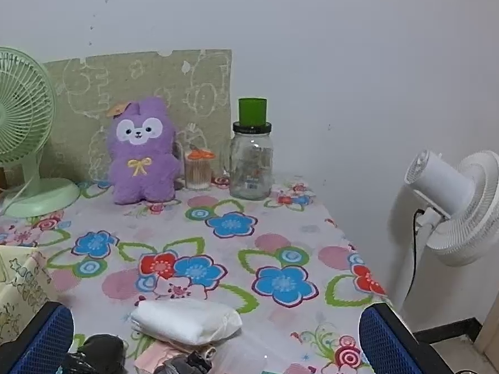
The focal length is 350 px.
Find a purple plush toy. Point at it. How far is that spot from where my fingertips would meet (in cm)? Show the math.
Where the fingertips would meet: pixel (218, 302), depth ≈ 12.9 cm
Purple plush toy: pixel (144, 168), depth ≈ 63.1 cm
Forward = object depth − fingertip depth = 63.1 − 12.9 = 50.2 cm
Right of the fingertips ≈ -13.2 cm
Down from the fingertips ≈ -10.7 cm
Total distance = √(forward² + right² + down²) = √(50.2² + (-13.2)² + (-10.7)²) = 53.0 cm
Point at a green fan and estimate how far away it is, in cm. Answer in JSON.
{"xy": [1, 97], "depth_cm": 47.2}
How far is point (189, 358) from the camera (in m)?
0.25
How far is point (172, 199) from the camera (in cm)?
66.1
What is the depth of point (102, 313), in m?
0.37
